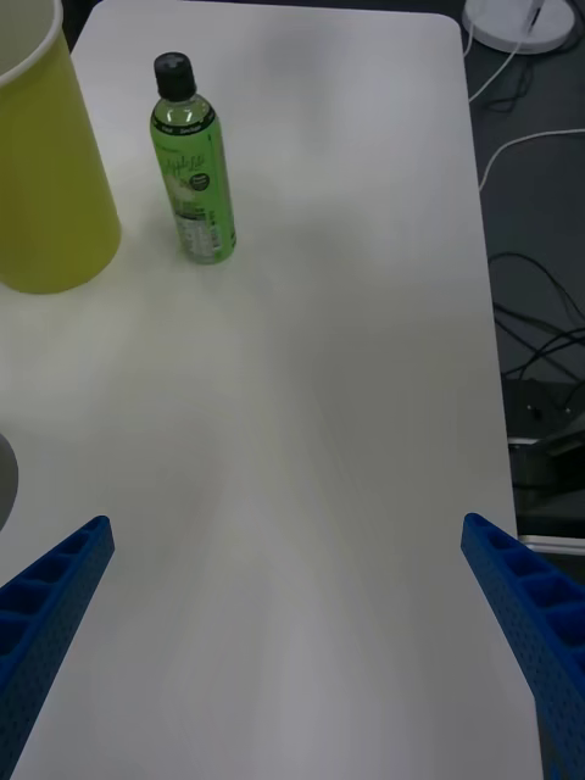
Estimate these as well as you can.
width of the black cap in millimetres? About 29 millimeters, judging by the image.
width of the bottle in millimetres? About 60 millimeters, judging by the image.
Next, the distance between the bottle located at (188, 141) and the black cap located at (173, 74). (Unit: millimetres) That's roughly 49 millimeters.
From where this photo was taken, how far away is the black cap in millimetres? The depth is 371 millimeters.
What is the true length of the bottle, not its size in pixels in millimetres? About 204 millimeters, I think.
